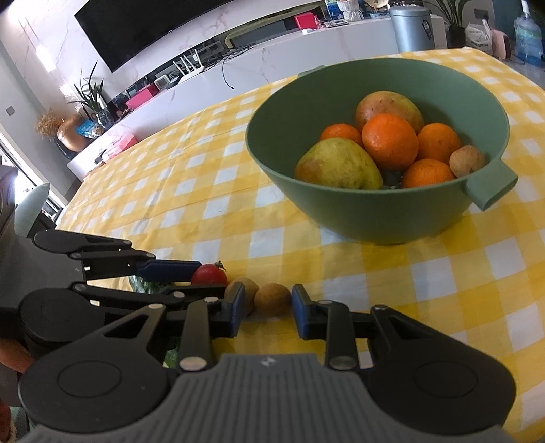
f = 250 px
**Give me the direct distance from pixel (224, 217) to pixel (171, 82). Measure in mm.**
1833 mm

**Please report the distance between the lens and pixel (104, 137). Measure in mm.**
1750 mm

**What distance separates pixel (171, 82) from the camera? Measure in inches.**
61.8 in

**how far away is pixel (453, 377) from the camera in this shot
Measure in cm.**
4.3 cm

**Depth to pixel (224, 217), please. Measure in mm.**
254 mm

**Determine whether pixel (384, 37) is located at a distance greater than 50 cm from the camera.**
yes

